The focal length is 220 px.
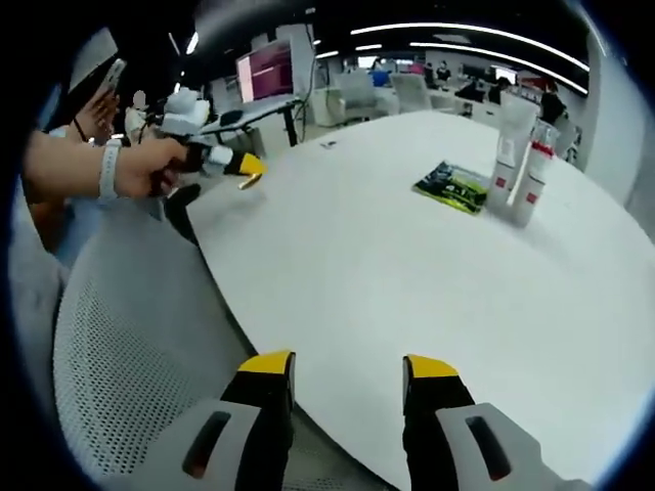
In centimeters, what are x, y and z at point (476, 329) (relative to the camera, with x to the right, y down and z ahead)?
(12.5, 6.8, 16.4)

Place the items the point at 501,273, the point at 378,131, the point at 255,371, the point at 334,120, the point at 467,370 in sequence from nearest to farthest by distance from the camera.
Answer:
the point at 255,371, the point at 467,370, the point at 501,273, the point at 378,131, the point at 334,120

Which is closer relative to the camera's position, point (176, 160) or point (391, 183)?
point (176, 160)

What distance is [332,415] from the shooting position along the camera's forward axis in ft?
0.443

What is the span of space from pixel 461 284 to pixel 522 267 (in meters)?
0.100

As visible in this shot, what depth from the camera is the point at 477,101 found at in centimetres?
155.4

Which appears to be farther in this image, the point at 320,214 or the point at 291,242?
the point at 320,214

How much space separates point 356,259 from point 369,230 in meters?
0.051

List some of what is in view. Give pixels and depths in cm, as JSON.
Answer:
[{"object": "green-and-black sachet", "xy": [451, 187], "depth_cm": 31.4}, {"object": "plain white table", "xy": [409, 256], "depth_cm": 23.5}]

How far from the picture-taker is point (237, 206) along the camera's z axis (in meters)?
0.362

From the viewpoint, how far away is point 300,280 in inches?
9.06

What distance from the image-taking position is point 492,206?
26.7 cm

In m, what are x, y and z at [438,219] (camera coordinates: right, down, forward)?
(0.132, -0.051, 0.272)

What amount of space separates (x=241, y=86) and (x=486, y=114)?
213.9cm

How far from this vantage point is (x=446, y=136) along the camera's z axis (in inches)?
21.02

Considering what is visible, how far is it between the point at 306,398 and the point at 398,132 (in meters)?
0.678

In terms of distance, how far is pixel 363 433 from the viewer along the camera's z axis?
12.2 centimetres

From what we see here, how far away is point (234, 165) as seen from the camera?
0.862 feet
